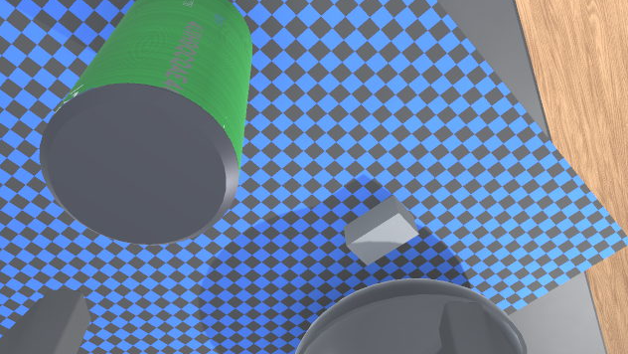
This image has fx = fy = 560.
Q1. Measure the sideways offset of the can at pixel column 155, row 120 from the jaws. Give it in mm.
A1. 41 to the left

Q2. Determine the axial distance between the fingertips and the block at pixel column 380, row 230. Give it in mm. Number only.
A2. 174

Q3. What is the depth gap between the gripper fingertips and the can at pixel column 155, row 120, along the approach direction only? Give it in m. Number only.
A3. 0.071

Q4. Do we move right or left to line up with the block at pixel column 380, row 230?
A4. right

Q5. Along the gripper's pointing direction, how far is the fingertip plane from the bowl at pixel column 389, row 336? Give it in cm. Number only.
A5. 18.3

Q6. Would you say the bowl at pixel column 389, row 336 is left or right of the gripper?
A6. right

